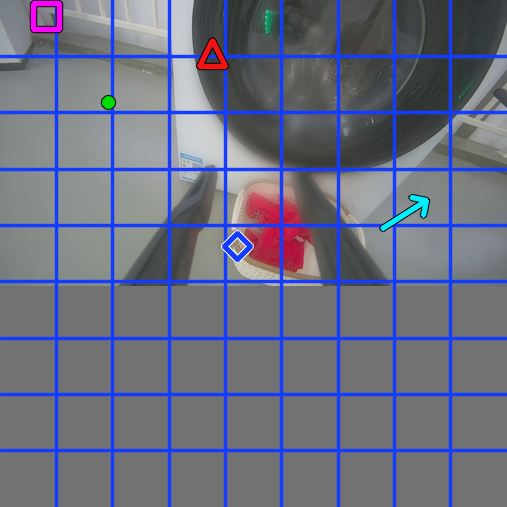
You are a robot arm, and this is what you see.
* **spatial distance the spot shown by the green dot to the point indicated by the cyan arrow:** 1.531m
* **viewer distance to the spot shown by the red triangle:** 0.351m
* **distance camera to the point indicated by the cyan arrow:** 0.801m
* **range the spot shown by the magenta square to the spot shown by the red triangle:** 1.734m
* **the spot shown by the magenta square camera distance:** 1.211m
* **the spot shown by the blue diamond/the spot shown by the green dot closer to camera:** the spot shown by the blue diamond
